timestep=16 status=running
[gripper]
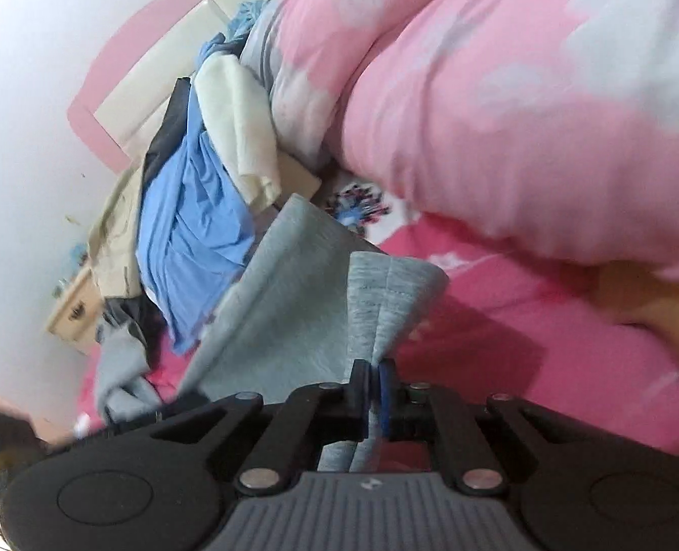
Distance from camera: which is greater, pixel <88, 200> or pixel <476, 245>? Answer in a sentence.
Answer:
Pixel <88, 200> is farther.
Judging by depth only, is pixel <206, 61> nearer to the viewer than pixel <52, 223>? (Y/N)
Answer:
Y
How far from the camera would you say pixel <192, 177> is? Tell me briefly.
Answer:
Somewhere near 17.7 inches.
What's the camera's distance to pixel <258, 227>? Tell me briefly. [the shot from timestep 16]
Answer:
17.3 inches from the camera.
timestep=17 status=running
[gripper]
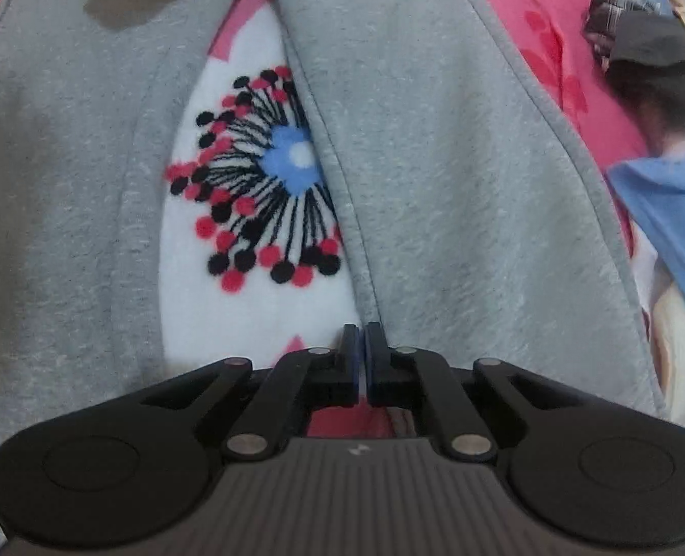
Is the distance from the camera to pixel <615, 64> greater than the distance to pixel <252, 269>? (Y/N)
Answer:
Y
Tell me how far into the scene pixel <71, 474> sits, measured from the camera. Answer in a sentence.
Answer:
It's about 1.8 inches away.
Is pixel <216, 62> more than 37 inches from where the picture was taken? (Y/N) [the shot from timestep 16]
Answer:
N
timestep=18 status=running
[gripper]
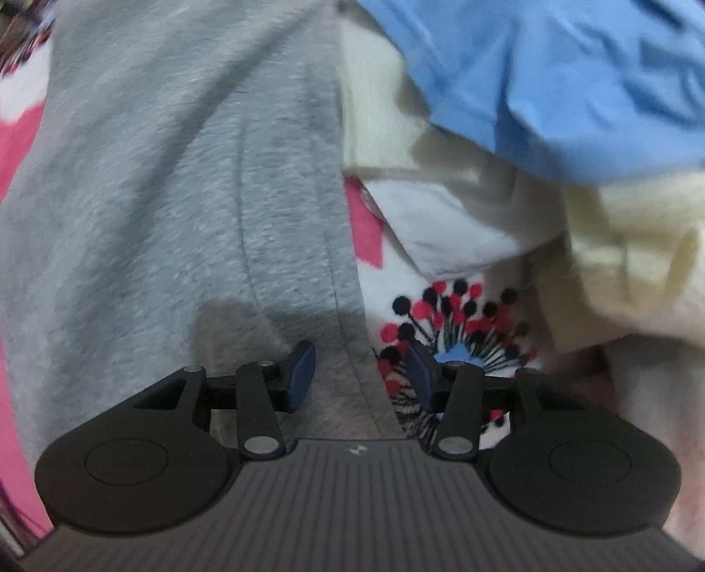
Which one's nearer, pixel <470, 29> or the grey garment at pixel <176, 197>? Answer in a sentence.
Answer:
Pixel <470, 29> is nearer the lens.
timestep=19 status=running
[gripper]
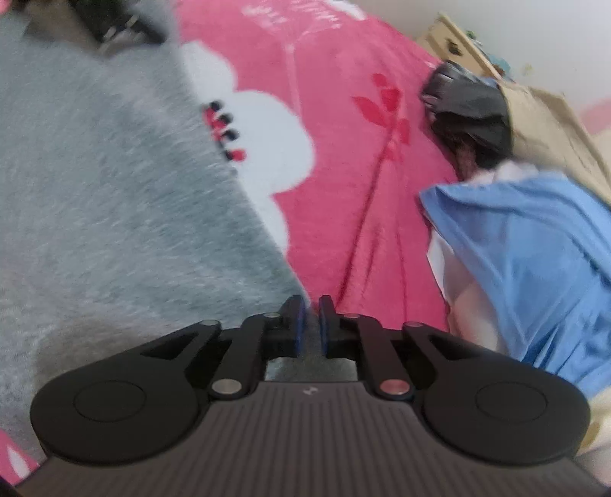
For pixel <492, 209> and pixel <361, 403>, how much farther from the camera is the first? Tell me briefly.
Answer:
Around 5.3 inches, I think.
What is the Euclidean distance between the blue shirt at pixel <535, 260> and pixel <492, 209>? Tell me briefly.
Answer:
About 2.1 inches.
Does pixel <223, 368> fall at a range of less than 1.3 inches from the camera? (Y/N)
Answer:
N
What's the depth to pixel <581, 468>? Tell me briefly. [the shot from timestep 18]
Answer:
Around 1.7 inches.
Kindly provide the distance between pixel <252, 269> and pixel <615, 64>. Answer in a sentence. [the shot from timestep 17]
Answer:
It's about 14.0 inches.
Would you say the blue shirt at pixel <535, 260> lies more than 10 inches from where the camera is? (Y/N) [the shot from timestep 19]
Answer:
N
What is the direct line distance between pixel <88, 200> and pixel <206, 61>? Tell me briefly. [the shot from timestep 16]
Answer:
Around 47.7 inches.
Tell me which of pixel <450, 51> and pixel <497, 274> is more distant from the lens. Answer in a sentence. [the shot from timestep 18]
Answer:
Pixel <497, 274> is more distant.
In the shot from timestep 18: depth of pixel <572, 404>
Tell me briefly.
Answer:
Roughly 2.7 inches.
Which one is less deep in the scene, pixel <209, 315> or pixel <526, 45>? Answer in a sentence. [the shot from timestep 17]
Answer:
Pixel <209, 315> sits closer.
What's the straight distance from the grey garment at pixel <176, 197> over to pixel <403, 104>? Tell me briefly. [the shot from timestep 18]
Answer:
5.1 inches
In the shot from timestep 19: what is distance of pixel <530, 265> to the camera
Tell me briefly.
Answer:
About 6.5 inches.
